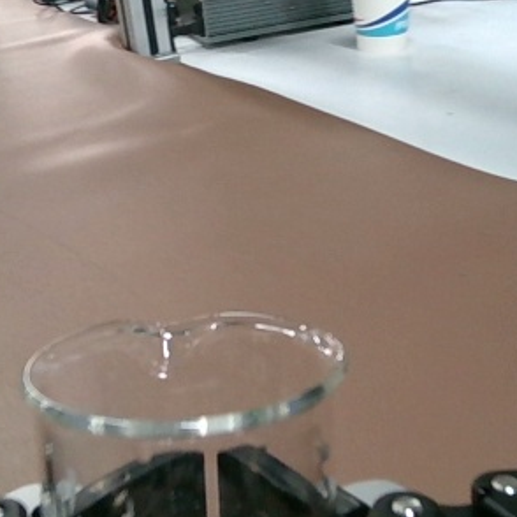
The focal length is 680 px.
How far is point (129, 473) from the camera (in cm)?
10.0
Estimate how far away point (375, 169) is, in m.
0.41
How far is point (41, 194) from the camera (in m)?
0.43
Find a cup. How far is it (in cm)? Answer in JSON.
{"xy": [190, 498], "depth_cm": 10.1}
